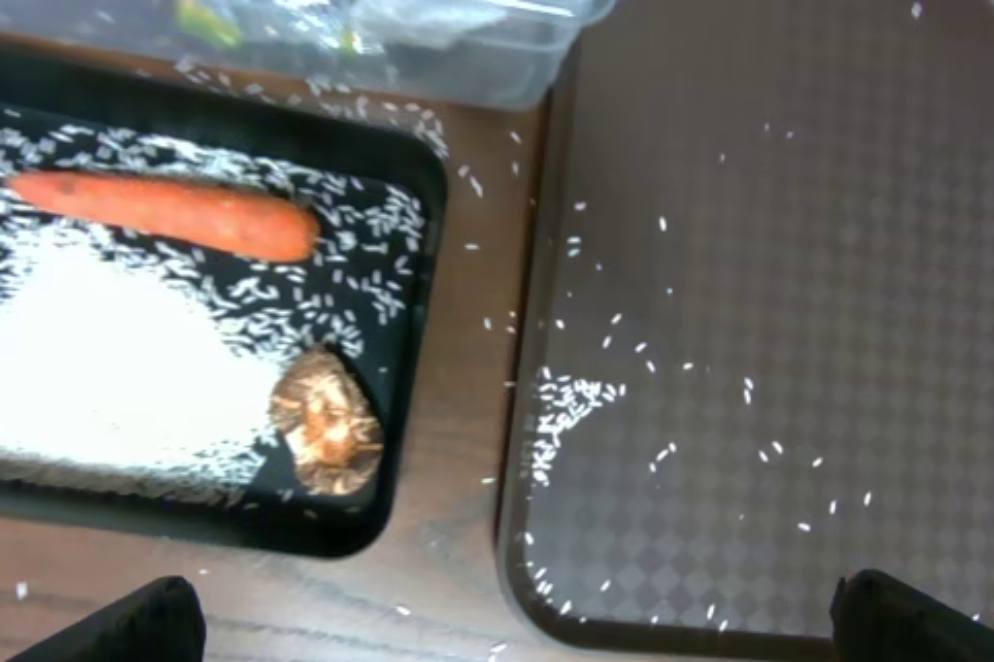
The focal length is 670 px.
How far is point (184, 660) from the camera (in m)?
0.09
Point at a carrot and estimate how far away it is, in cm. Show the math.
Pixel: (252, 225)
Edges: (11, 177), (317, 238)
Span in pixels = √((317 - 11)² + (238 - 177)²) = 312 px
Actual span ≈ 13.9 cm
Depth = focal length · actual span / span in pixels = 670 · 13.9 / 312 = 29.8 cm
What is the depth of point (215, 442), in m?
0.31
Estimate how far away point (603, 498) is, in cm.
33.2
